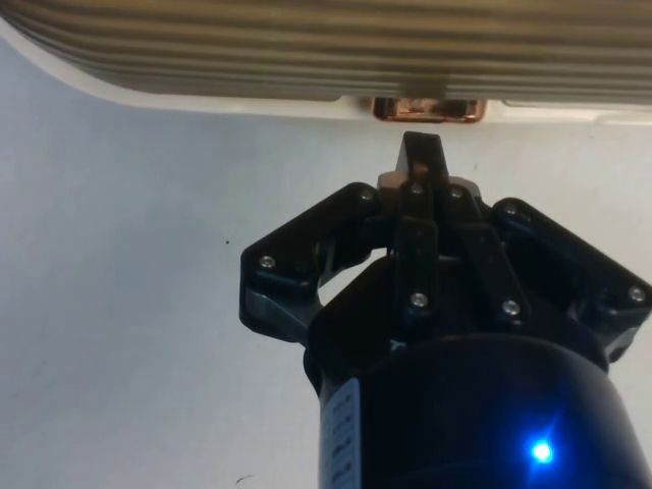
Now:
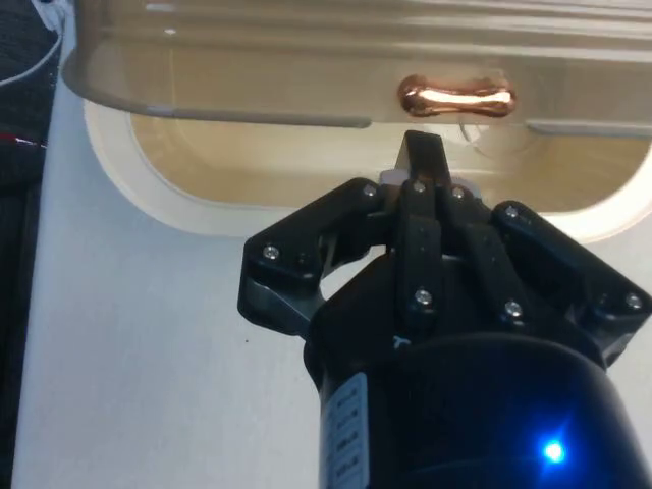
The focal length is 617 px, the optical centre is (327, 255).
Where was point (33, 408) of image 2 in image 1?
out of view
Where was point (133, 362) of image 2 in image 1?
[87, 267]
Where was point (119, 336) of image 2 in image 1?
[65, 236]
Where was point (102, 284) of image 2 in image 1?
[35, 170]
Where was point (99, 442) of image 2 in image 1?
[55, 359]
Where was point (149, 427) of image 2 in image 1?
[114, 342]
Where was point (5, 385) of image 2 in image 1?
out of view
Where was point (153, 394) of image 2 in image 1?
[115, 305]
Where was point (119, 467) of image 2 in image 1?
[83, 386]
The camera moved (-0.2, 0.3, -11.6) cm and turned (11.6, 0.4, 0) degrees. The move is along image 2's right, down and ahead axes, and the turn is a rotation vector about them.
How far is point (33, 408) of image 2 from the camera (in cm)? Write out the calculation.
In image 1: out of view, so can't triangulate
Depth by eye ≈ 54.2 cm
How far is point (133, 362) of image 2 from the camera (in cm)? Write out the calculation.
In image 1: (87, 267)
Lens distortion: small
With the camera's turn undone = (87, 267) rotated by (-11.6, -0.4, 0) degrees = (76, 394)
Disparity in x = 76 - 133 = -57 px
Pixels from centre = 76 - 327 = -251 px
Depth = (focal length × move right - pixels from centre × move ahead) / disparity = (617 × (-0.2) - (-251) × (-11.6)) / (-57) = (-123.4 - 2911.6) / (-57) = -3035 / (-57) = 53.2 cm
